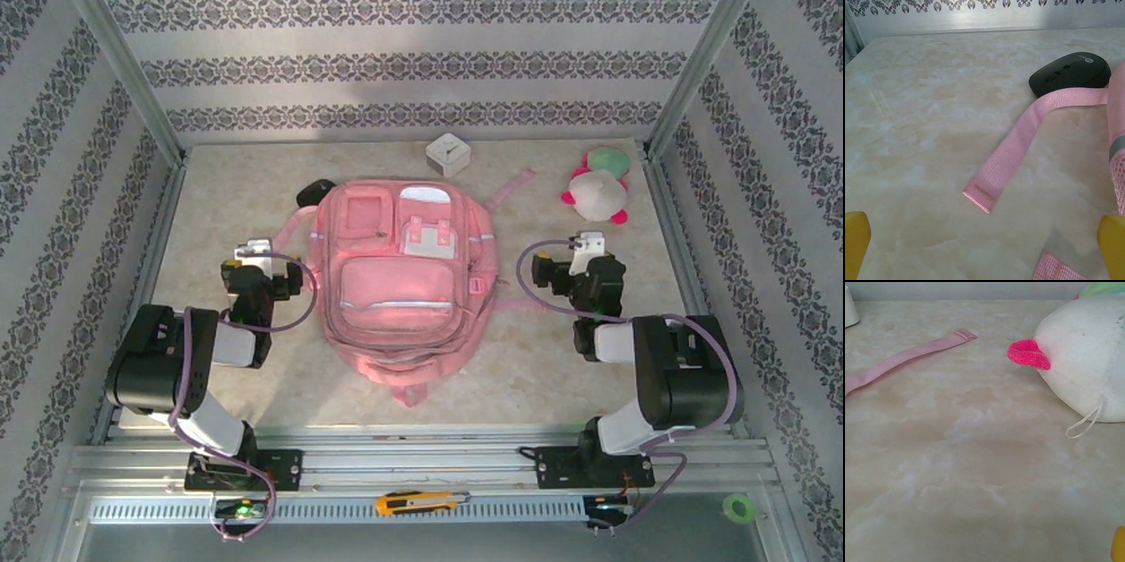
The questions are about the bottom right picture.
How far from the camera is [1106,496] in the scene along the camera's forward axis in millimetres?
193

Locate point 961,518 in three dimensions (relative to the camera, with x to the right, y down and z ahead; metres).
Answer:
(-0.015, 0.063, 0.180)

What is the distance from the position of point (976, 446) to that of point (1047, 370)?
8.1 cm

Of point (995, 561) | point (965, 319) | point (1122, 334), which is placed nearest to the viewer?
point (995, 561)

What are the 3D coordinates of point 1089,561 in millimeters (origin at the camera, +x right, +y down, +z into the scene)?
(61, 81, 163)

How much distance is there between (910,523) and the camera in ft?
0.580

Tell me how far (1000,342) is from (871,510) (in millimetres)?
234

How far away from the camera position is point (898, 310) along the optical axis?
0.395m

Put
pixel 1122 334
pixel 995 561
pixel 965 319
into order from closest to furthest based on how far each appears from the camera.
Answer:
pixel 995 561, pixel 1122 334, pixel 965 319

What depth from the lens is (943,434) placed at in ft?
0.760

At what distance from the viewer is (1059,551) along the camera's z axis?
167 mm

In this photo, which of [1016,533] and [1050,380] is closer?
[1016,533]

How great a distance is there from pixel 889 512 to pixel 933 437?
0.071 meters

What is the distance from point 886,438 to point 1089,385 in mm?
162

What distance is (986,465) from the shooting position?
21.0 centimetres

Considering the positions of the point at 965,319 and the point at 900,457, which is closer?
the point at 900,457

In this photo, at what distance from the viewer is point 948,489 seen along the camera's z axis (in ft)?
0.640

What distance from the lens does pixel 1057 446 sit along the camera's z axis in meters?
0.224

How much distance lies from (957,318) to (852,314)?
133mm

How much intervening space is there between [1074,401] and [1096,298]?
3.27 inches

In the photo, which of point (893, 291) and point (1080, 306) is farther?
point (893, 291)

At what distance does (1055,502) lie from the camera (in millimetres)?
189

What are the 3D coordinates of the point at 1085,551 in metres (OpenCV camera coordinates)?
(0.060, 0.077, 0.167)
